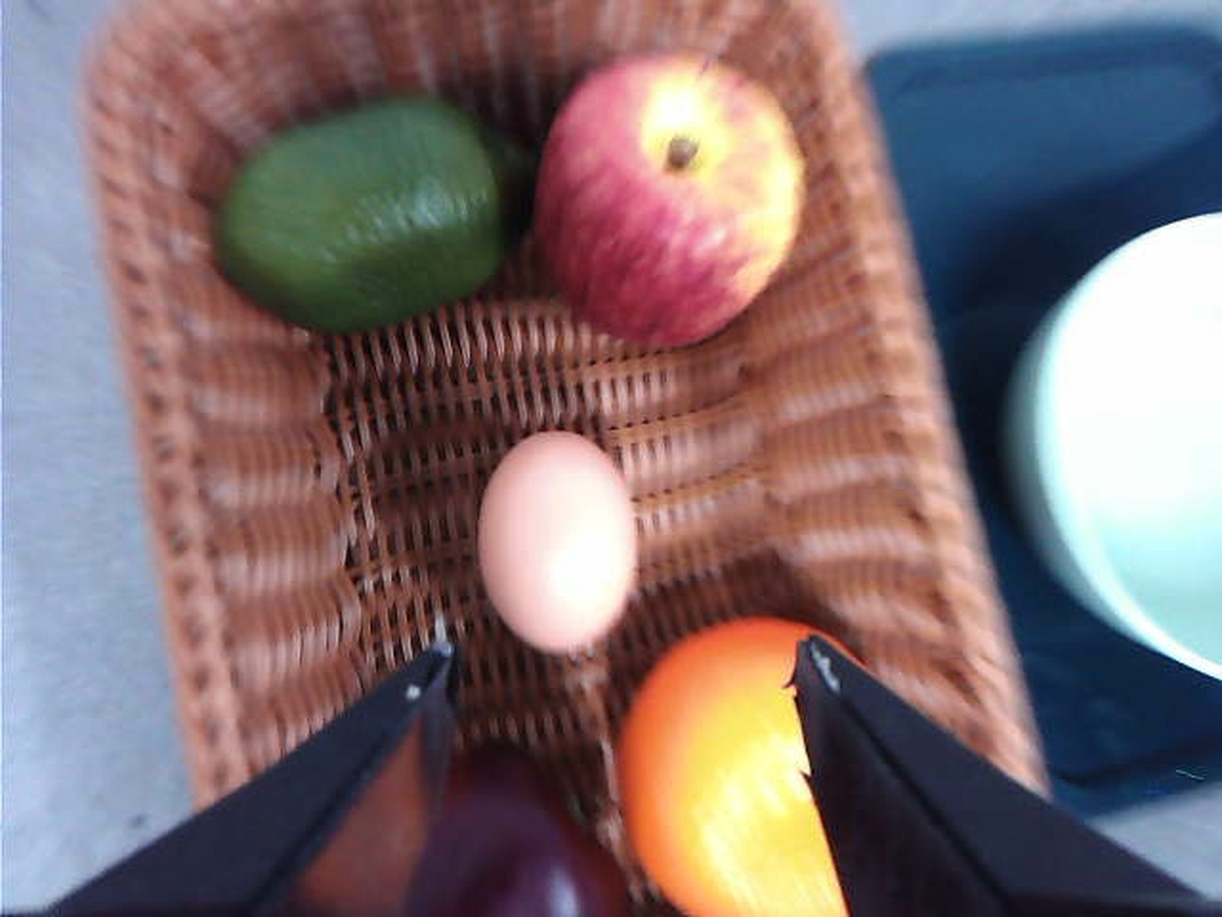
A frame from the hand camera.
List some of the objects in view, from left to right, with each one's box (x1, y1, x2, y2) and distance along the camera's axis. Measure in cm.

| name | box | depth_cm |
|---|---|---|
| brown wicker basket | [88, 0, 1041, 850] | 24.4 |
| green avocado | [216, 97, 531, 332] | 21.7 |
| dark purple fruit | [405, 747, 628, 917] | 19.9 |
| brown egg | [479, 432, 636, 653] | 22.7 |
| red apple | [535, 55, 804, 346] | 21.0 |
| orange fruit | [619, 617, 846, 917] | 20.8 |
| dark blue tray | [869, 27, 1222, 816] | 31.6 |
| white bowl | [1004, 214, 1222, 678] | 30.8 |

